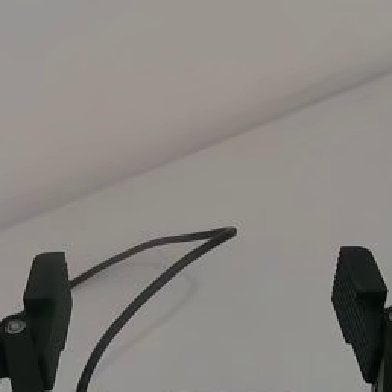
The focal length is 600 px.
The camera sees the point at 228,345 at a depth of 42.2 centimetres.
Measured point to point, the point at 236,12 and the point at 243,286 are 27.8 centimetres apart.
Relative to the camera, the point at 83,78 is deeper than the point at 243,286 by 7.4 centimetres.
